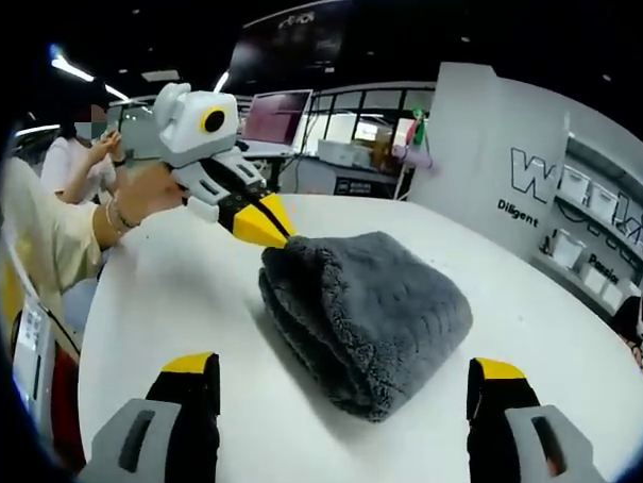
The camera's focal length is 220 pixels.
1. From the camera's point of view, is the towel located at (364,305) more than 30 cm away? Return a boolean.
False
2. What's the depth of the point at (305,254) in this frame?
Close to 17.4 cm.
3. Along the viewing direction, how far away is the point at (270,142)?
About 76.7 cm.
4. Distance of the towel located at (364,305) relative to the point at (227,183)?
Around 16.7 cm.
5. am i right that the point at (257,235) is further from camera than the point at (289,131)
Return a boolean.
False
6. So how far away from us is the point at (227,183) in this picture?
Maybe 20.2 cm.
